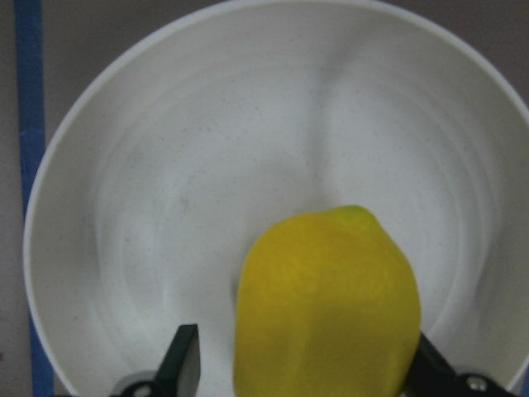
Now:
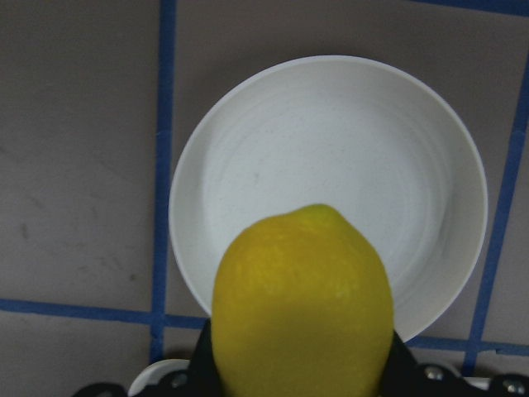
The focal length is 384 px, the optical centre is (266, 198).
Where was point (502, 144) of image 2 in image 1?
out of view
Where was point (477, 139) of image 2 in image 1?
out of view
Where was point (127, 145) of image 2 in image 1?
out of view
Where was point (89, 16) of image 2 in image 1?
out of view
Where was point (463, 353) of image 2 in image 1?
out of view
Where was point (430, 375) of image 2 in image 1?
on the gripper
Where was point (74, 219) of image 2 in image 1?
out of view
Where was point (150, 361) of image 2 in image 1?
out of view
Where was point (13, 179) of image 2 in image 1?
out of view
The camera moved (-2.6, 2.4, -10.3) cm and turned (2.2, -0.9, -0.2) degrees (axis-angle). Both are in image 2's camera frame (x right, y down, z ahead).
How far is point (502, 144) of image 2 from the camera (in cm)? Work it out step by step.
Same point in image 1: out of view, so can't triangulate
Estimated depth ≈ 27.0 cm
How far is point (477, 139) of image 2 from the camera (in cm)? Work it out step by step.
Same point in image 1: out of view, so can't triangulate
Estimated depth ≈ 26.9 cm
